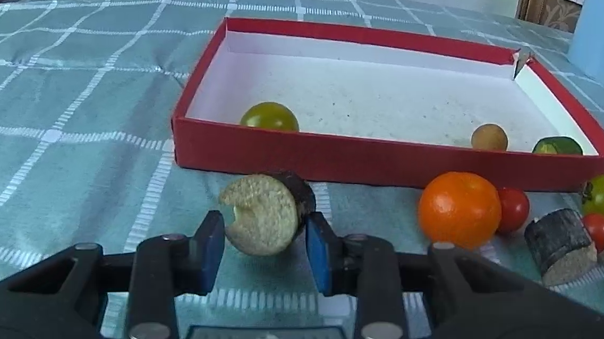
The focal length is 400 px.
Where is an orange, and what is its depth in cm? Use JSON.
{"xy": [459, 208], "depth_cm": 16.7}
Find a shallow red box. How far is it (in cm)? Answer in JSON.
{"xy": [388, 107], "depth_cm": 29.4}
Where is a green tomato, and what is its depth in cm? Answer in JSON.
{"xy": [267, 114], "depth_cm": 21.8}
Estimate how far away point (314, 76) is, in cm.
32.8
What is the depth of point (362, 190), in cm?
21.5
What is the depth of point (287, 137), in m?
0.200
